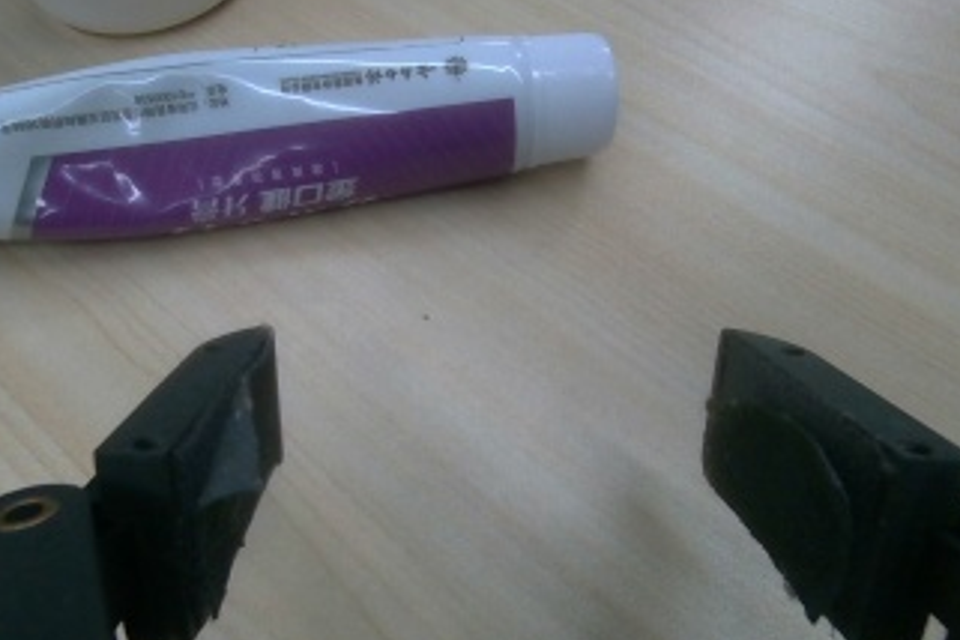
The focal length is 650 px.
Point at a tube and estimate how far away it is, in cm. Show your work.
Position in the image: (183, 142)
Edge pixels: (197, 55), (216, 224)
Apparent size = √((216 - 197)² + (224 - 55)²) = 170 px
Real size ≈ 3.6 cm
Depth = focal length × real size / apparent size = 650 × 3.6 / 170 = 13.8 cm
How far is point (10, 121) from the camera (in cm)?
13.4
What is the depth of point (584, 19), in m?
0.189
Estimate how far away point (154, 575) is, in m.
0.067
